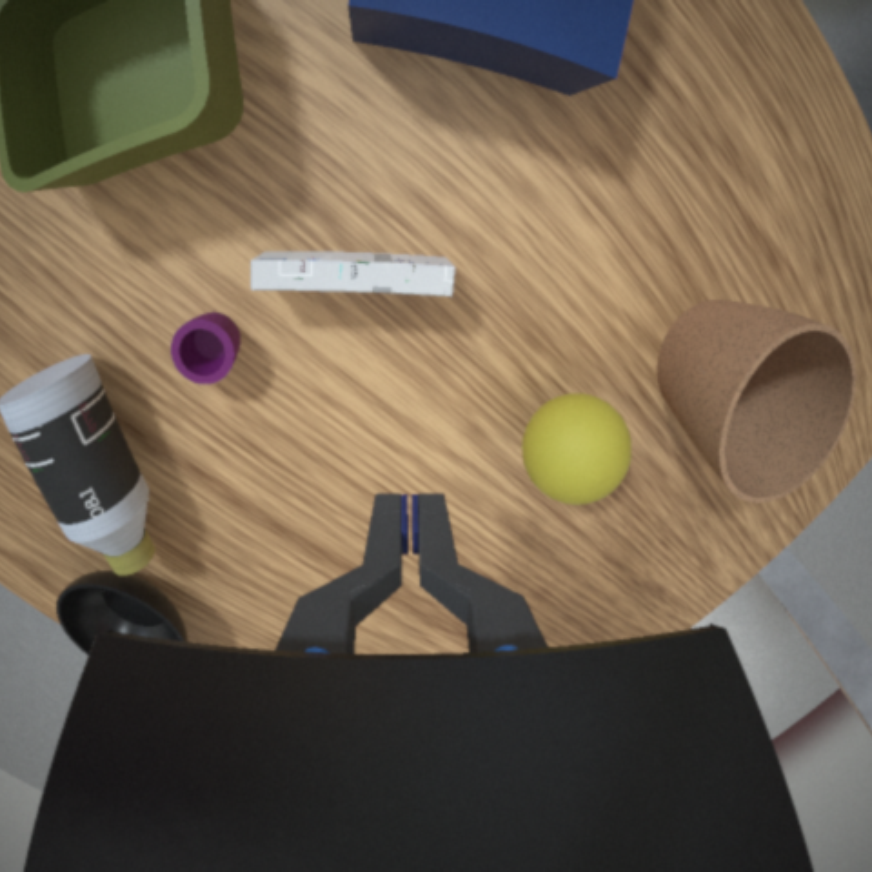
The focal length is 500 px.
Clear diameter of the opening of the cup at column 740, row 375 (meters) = 0.089
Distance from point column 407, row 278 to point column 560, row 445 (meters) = 0.101
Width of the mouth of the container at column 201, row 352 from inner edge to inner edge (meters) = 0.023
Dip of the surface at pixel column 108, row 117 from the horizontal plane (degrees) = 0
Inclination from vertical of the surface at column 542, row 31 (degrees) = 90
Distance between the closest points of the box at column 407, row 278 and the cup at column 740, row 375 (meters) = 0.121
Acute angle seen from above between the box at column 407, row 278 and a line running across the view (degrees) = 5
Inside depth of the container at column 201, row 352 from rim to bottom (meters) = 0.018
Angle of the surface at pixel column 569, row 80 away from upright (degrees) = 0
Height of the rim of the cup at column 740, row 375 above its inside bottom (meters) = 0.074
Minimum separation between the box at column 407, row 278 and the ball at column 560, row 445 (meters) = 0.074
